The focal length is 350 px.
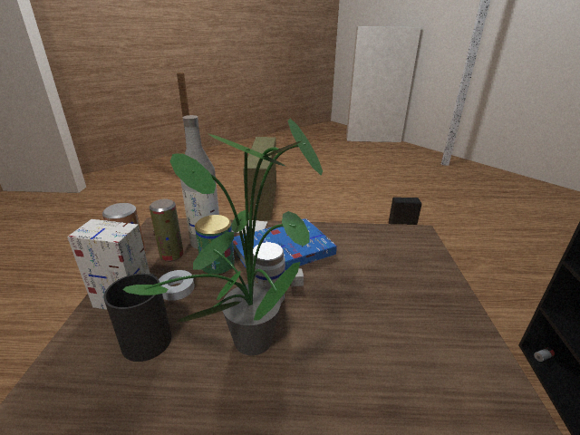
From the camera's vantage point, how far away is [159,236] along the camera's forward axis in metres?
0.744

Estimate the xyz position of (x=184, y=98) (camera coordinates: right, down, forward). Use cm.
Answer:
(-70.7, -79.8, 232.4)

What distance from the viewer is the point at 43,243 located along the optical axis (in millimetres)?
1902

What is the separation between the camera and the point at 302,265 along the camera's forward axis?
77.4cm

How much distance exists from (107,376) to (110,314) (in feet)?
0.334

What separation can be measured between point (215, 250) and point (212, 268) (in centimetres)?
17.9

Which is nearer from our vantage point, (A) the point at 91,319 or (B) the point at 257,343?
(B) the point at 257,343

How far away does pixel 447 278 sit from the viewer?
0.740 metres

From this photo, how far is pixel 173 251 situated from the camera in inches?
30.20

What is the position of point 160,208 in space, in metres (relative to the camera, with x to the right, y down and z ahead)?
(-0.266, -0.018, 0.714)

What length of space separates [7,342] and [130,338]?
1.192 metres

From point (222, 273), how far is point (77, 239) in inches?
10.93

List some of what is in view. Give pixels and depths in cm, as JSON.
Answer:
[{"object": "box", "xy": [107, 255], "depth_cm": 57.8}, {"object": "mug", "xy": [138, 322], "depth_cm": 51.3}, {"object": "can", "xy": [167, 229], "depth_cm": 73.7}]

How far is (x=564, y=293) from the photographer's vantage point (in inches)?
46.70

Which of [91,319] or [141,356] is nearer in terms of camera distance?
[141,356]

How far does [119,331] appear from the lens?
1.715 ft

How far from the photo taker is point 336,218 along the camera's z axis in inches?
85.67
